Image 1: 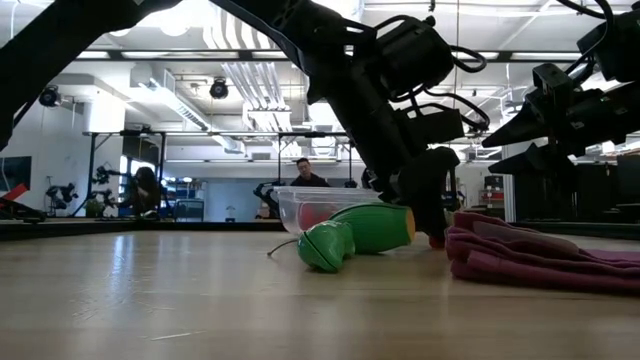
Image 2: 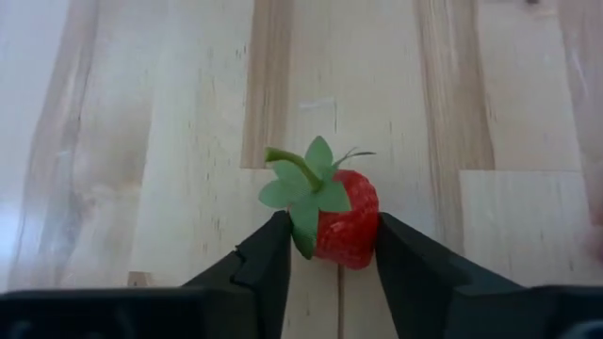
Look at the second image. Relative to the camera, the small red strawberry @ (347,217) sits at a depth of 9.7cm.
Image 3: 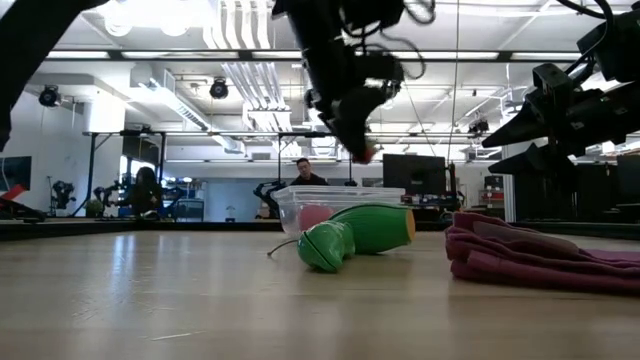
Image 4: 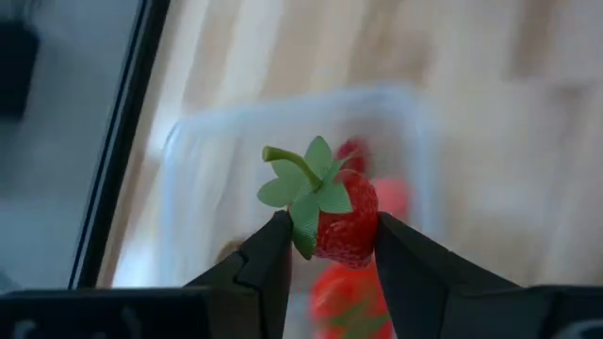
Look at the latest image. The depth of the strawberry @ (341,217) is 9.6cm.
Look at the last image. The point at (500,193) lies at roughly 19.3cm from the camera.
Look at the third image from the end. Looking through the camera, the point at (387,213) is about 11.3cm away.
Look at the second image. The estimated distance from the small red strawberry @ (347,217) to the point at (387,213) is 2.4cm.
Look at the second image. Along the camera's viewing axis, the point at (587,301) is 3.5cm out.
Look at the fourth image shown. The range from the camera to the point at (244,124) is 27.3cm.
